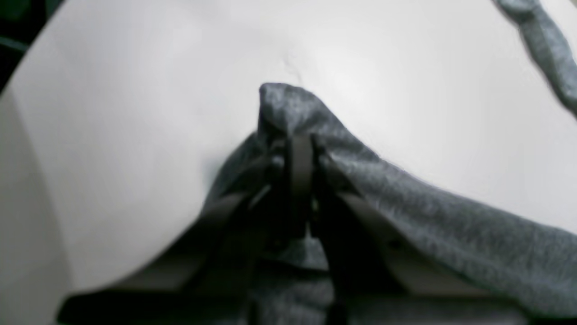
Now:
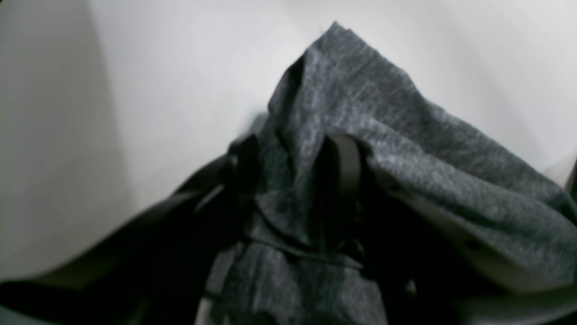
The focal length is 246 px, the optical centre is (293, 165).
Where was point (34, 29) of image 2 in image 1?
[19, 218]
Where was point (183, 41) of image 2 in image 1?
[140, 205]
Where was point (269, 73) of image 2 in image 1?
hidden
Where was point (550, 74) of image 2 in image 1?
[466, 165]
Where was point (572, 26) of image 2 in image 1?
[486, 115]
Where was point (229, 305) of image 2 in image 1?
out of view
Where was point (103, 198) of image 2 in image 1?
out of view
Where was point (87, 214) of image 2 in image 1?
out of view
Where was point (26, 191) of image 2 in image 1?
out of view
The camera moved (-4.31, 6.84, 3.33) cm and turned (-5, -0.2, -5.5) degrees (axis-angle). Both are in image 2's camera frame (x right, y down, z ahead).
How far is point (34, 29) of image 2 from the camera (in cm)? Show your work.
Same point in image 1: (19, 218)
Lens distortion: too large to triangulate
Estimated depth ≈ 11.4 cm
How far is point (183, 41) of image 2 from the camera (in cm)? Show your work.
Same point in image 1: (140, 205)
Lens distortion: small
Without the rotation = (140, 205) rotated by (5, 0.2, 5.5) degrees = (140, 169)
Disparity in y = 169 - 41 = 128 px
Pixels from centre = 169 - 165 = 4 px
Depth = (focal length · move down - pixels from centre · move ahead) / disparity = (246 · 6.84 - 4 · 3.33) / 128 = (1682.64 - 13.32) / 128 = 1669.32 / 128 = 13.0 cm
